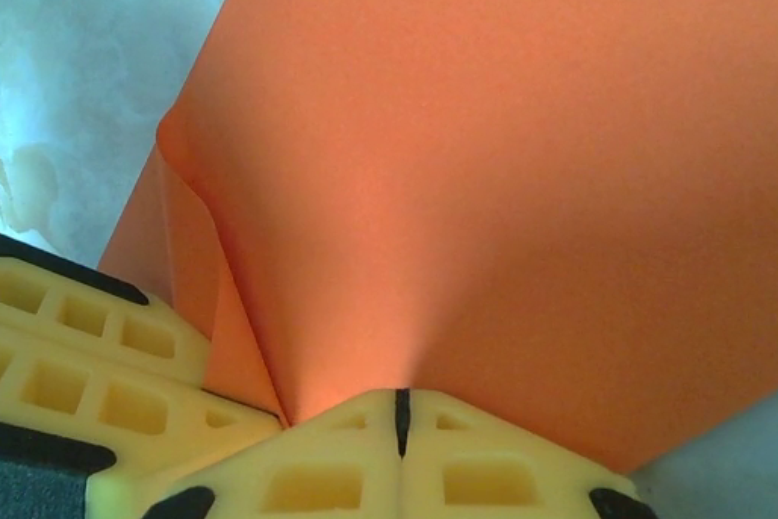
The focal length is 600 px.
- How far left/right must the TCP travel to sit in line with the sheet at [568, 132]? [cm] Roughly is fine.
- For the sheet at [568, 132]: 2 cm to the right.
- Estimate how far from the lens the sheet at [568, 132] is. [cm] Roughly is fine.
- Close to 8 cm.
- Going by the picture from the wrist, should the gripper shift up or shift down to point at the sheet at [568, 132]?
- Nudge it up.
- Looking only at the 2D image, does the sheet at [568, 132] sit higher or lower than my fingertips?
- In the 2D image, the sheet at [568, 132] appears higher than the fingertips.
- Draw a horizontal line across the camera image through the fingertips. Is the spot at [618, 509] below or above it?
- The spot at [618, 509] appears below the fingertips in the camera image.
